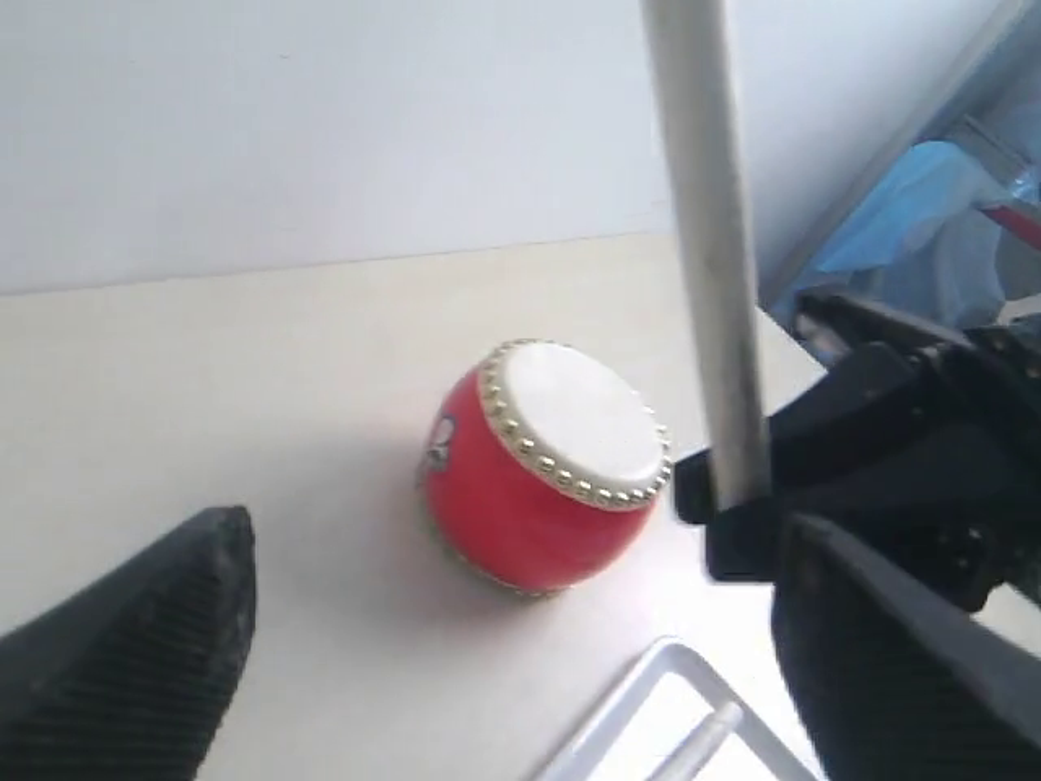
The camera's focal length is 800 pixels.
Does the red drum at [547, 467] stretch wider than 10 inches?
Answer:
no
Checking: how far is the red drum at [547, 467] from my camera right now? Report lengths in inches.
Answer:
around 16.1 inches
The drumstick at [688, 90] — depth? Report lengths in inches.
Answer:
around 6.3 inches
Measure how far the red drum at [547, 467] and the drumstick at [688, 90] are from each other. Report lengths in inches.
Answer:
around 10.7 inches
